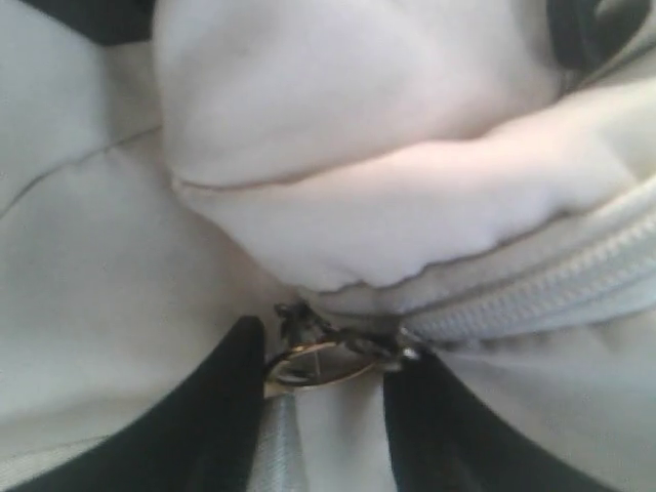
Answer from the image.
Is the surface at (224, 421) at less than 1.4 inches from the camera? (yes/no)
No.
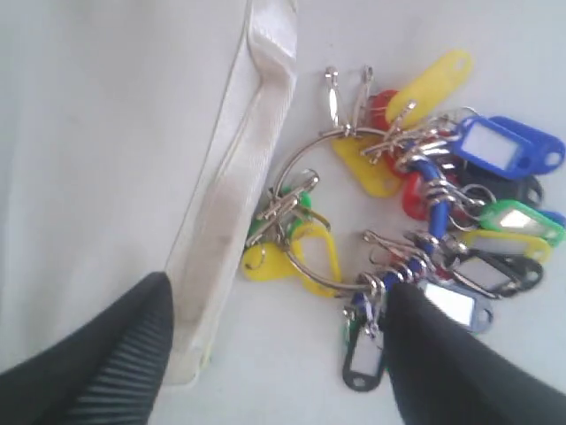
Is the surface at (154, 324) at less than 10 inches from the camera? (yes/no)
Yes.
